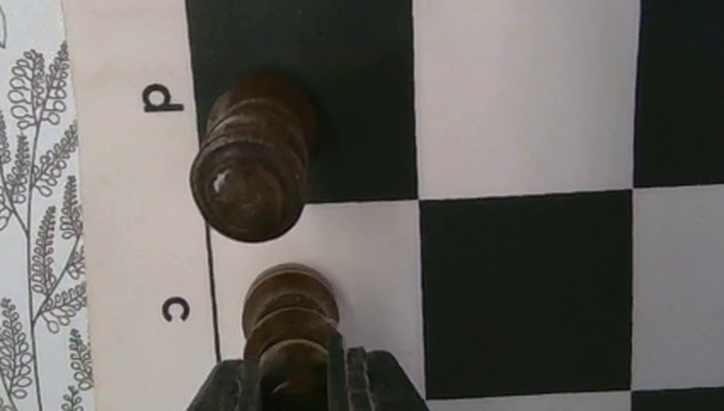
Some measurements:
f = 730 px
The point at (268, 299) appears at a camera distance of 12.3 cm.
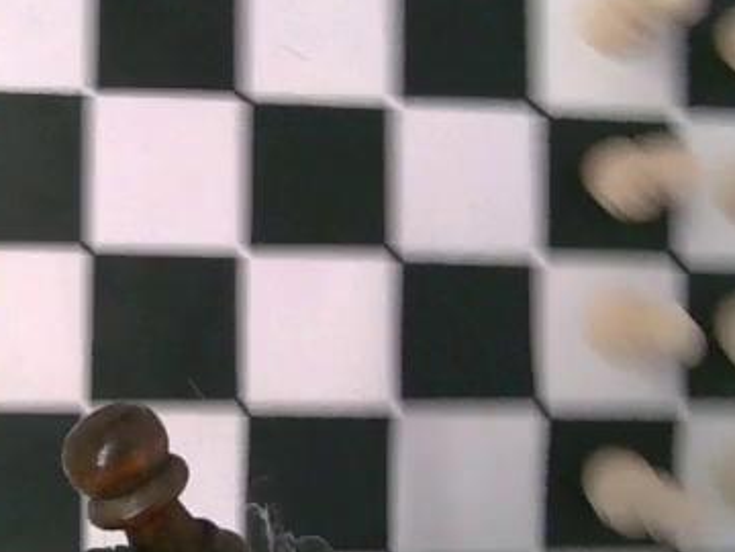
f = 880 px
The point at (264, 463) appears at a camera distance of 20.8 cm.
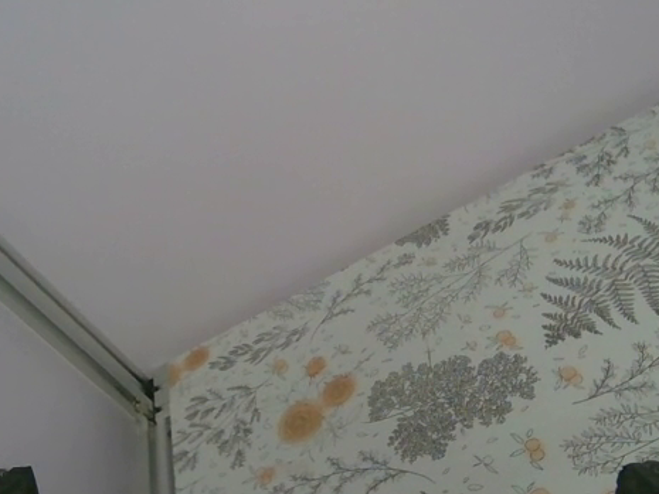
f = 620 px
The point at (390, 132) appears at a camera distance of 56.7 cm.
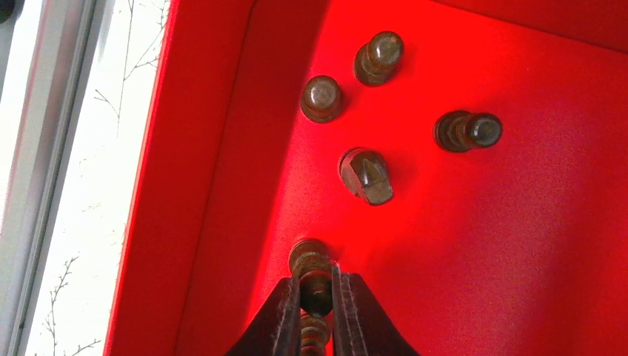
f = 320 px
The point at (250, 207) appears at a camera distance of 12.8 cm.
